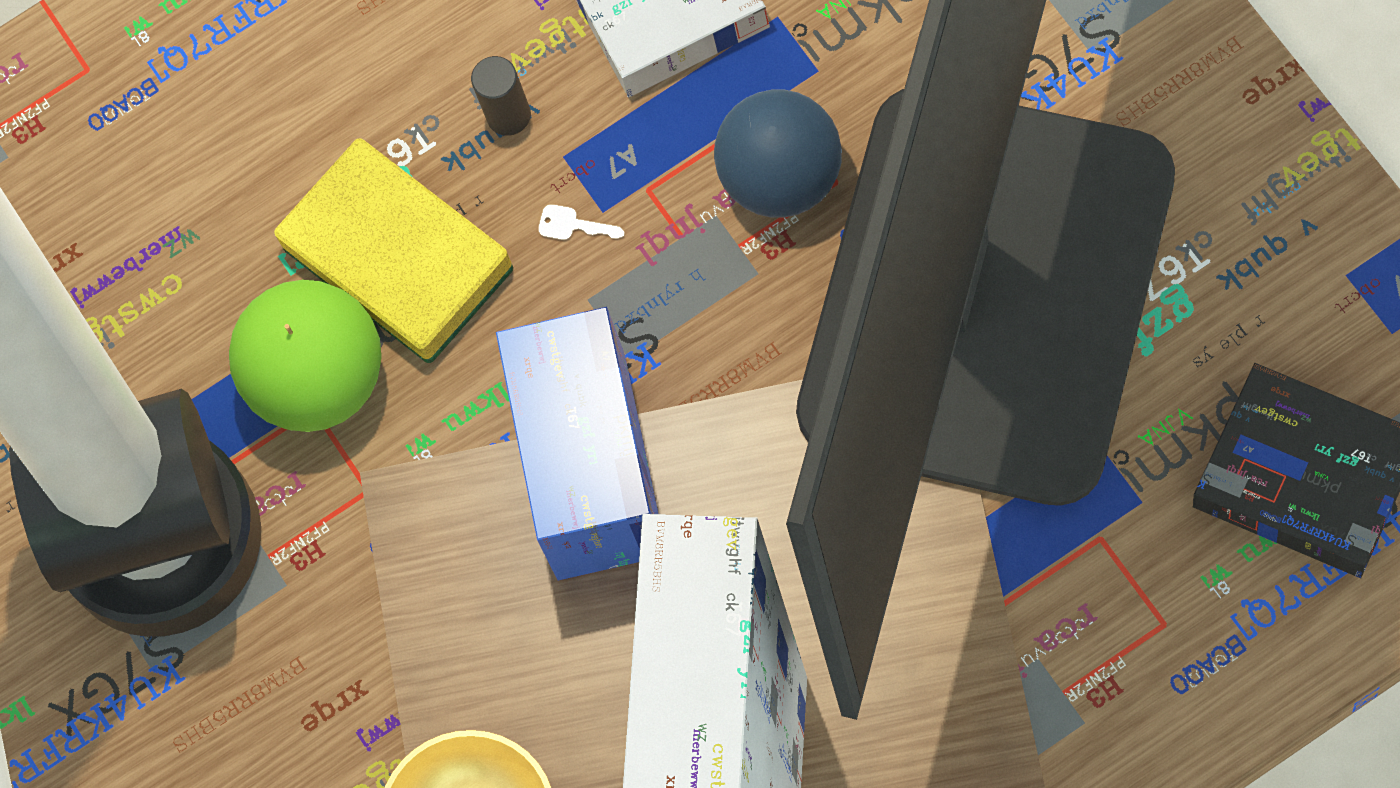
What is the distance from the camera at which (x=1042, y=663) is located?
198.9cm

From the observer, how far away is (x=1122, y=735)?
1.972 metres

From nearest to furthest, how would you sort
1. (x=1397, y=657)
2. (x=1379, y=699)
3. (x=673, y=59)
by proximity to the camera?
(x=1397, y=657) → (x=673, y=59) → (x=1379, y=699)

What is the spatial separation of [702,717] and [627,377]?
0.384 m

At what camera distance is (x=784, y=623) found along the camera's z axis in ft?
6.107

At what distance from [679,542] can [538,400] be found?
28.1 centimetres

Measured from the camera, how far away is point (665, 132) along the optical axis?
2110mm

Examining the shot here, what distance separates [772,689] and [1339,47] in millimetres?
1279

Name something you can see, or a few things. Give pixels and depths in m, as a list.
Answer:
- key (570, 223): 2.095 m
- ball (777, 153): 2.025 m

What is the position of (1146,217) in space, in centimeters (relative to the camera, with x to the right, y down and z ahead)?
(24.4, -9.7, 205.0)

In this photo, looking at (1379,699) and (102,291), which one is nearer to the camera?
(102,291)

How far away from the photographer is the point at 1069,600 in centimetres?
199.9

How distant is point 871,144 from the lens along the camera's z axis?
2.081 metres

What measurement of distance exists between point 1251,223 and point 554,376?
1.298 feet

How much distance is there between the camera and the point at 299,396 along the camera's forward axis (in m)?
2.014

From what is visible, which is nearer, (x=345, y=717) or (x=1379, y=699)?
(x=345, y=717)

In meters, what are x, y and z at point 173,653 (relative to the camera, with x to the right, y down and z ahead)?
(-0.287, 0.141, 2.042)

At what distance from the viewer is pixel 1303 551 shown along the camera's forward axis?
78.27 inches
